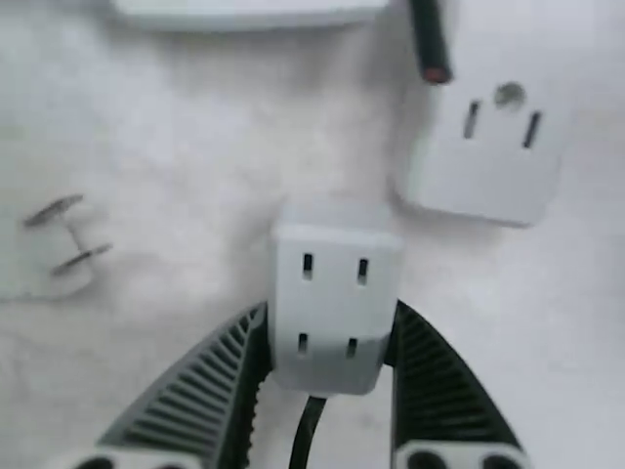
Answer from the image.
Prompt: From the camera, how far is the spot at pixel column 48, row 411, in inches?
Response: about 5.4 inches

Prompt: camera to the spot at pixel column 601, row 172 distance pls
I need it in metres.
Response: about 0.102 metres

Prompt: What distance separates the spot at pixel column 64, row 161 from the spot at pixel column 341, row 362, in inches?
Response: about 3.0 inches

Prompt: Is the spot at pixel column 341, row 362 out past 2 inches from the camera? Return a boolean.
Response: true

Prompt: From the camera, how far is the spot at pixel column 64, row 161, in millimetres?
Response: about 95 millimetres

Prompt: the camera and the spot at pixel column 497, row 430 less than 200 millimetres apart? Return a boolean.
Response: true

